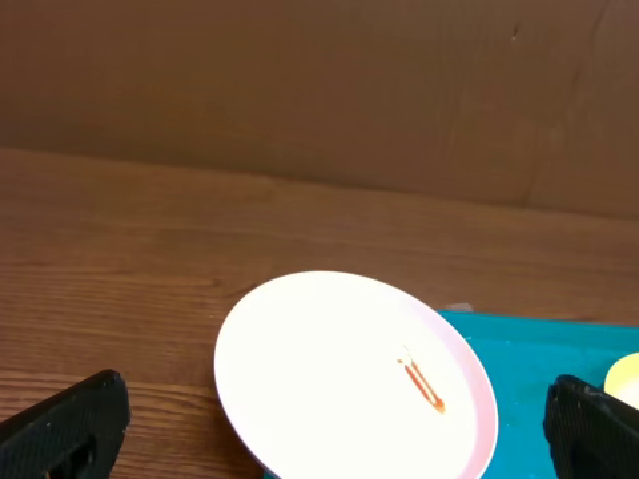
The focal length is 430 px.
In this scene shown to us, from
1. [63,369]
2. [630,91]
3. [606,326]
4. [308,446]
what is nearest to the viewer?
[308,446]

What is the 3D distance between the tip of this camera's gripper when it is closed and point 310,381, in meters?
0.206

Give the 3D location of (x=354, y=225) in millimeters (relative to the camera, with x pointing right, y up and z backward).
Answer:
(43, 17, -515)

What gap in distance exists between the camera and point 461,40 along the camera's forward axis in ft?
1.687

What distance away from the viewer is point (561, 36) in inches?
19.98

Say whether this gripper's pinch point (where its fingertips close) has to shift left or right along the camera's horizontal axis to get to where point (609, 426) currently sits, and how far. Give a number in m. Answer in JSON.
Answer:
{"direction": "right", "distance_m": 0.047}

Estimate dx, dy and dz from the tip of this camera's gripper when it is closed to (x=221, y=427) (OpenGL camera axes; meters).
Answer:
(-0.063, -0.082, -0.173)

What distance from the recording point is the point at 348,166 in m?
0.610

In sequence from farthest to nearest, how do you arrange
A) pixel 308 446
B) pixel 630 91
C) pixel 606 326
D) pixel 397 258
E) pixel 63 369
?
pixel 630 91, pixel 397 258, pixel 606 326, pixel 63 369, pixel 308 446

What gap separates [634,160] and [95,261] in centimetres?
68.9

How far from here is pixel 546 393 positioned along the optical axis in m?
0.314

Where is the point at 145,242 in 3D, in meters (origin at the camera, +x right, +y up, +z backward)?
(-0.172, -0.003, -0.435)

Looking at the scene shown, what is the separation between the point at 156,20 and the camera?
524mm

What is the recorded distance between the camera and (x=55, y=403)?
77 millimetres

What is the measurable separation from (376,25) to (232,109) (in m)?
0.210

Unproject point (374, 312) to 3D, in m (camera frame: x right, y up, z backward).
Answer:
(0.044, -0.057, -0.337)

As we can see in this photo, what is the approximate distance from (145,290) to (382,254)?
0.780 ft

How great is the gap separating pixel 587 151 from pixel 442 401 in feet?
1.560

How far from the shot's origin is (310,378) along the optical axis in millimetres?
294

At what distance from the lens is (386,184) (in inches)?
24.45

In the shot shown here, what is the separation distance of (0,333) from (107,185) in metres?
0.258

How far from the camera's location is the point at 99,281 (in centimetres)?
37.7

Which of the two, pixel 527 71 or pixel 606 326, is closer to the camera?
pixel 606 326

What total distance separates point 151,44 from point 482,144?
1.468 feet

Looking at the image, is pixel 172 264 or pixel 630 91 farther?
pixel 630 91

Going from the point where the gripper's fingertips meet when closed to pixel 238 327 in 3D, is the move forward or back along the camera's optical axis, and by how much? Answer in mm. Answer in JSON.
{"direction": "forward", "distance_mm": 183}

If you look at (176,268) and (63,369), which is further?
(176,268)
